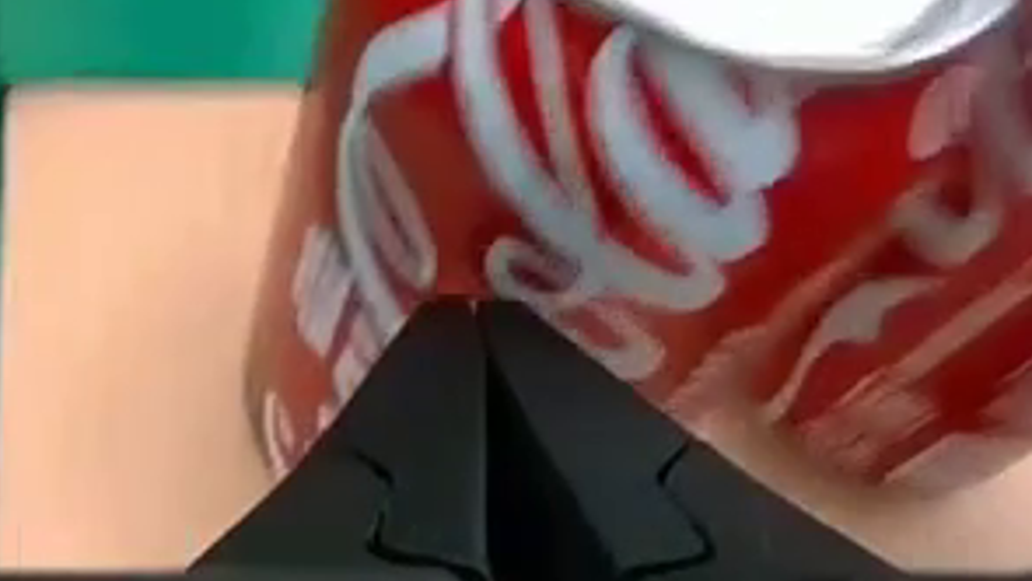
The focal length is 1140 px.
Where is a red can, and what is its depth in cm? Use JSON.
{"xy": [659, 8], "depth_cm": 10.3}
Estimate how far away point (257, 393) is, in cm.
18.3
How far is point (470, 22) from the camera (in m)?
0.11
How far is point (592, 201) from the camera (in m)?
0.11
